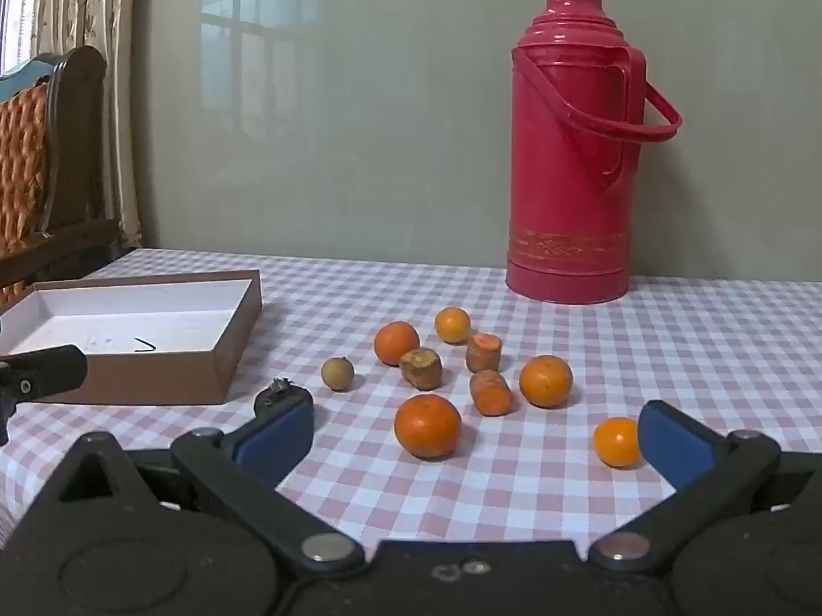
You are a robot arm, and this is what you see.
Q1. To set a cup down right next to the tall red thermos jug, which side of the image should it go on, right or left?
A1. right

Q2. Swinging the camera to the left, is the tall red thermos jug lost from view later or earlier than the middle of the current shot?
A2. earlier

Q3. Which of the small orange located at <548, 375> or the tall red thermos jug survives longer if the picture is cropped upward from its bottom?
A3. the tall red thermos jug

